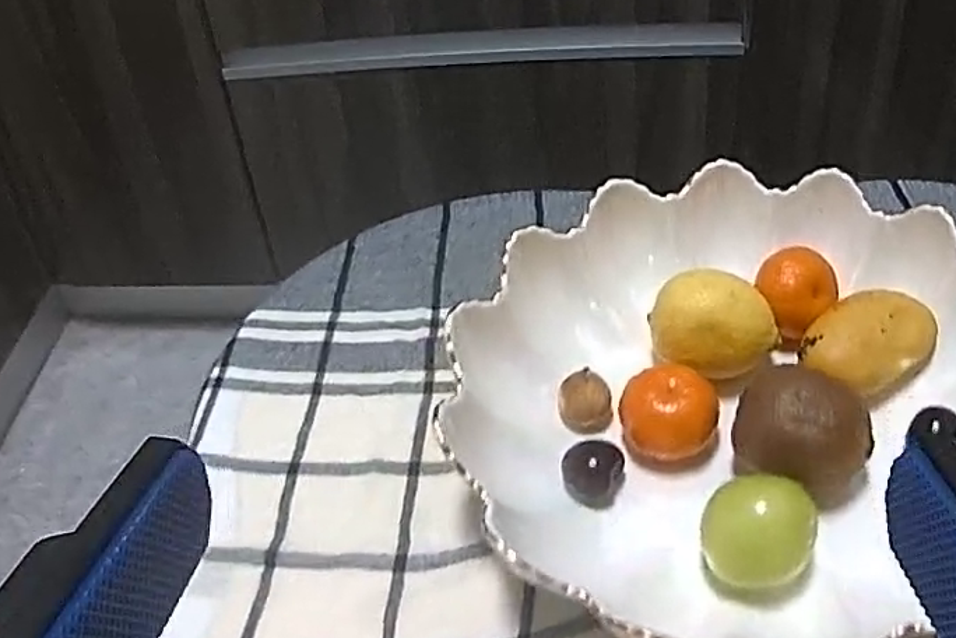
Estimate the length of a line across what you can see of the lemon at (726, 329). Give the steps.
True span ~ 6.2 cm
Opposite edges: (654, 303), (774, 346)
Span in the image = sqrt((774 - 654)**2 + (346 - 303)**2) = 127 px
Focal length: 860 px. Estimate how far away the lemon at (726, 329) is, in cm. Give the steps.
Depth = focal length * true span / span in the image = 860 * 6.2 / 127 = 42.0 cm
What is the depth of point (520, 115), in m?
0.97
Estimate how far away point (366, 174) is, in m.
1.02
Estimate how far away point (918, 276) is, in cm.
42.9
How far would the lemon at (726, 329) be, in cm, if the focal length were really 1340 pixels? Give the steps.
Depth = focal length * true span / span in the image = 1340 * 6.2 / 127 = 65.4 cm
